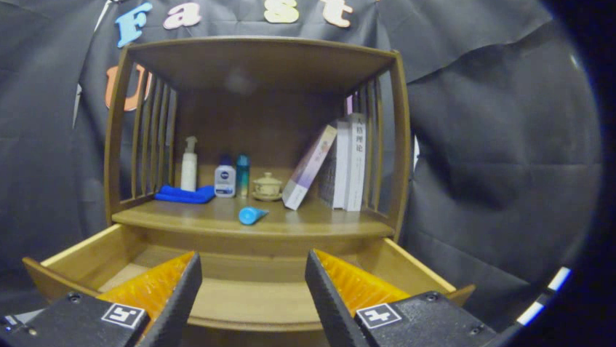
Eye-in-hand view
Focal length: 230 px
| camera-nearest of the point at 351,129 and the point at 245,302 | the point at 245,302 |
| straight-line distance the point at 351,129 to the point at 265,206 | 30.1 centimeters |
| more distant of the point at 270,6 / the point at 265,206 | the point at 270,6 |
